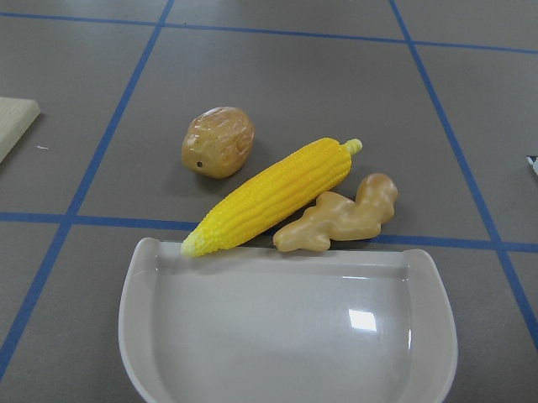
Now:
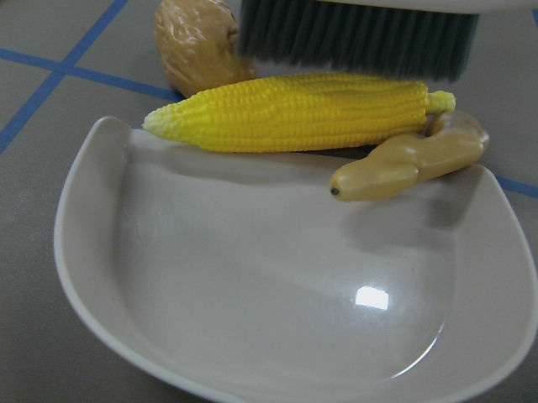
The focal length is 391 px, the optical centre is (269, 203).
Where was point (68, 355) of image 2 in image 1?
out of view
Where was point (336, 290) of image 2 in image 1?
[316, 357]
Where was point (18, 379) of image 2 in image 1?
out of view
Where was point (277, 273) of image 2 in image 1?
[270, 354]
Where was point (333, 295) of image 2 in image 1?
[314, 362]
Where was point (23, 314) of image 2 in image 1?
out of view
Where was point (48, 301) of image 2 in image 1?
out of view
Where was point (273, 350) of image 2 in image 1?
out of view
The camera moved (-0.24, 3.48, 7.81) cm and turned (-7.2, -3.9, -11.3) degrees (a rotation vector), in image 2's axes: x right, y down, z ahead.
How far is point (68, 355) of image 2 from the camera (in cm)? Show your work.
Same point in image 1: out of view, so can't triangulate
Depth ≈ 17.9 cm
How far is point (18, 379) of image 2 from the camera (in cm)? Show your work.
Same point in image 1: out of view, so can't triangulate
Depth ≈ 17.2 cm
